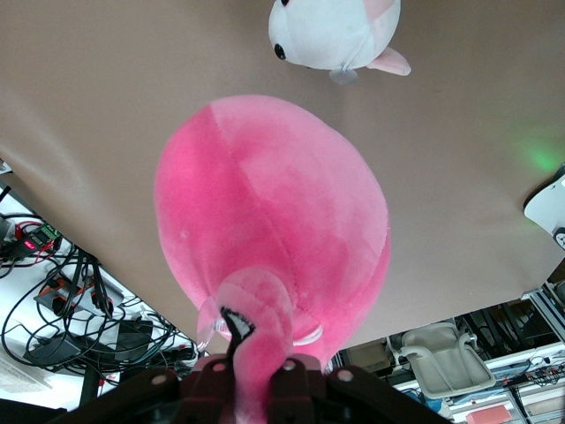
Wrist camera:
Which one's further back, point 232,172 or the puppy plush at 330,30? puppy plush at 330,30
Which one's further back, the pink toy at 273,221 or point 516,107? point 516,107
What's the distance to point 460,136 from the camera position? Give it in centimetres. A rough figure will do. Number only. 60
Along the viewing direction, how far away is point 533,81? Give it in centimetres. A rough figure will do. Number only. 55
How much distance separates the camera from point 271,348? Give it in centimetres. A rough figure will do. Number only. 12
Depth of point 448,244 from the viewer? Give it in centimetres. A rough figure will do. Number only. 88
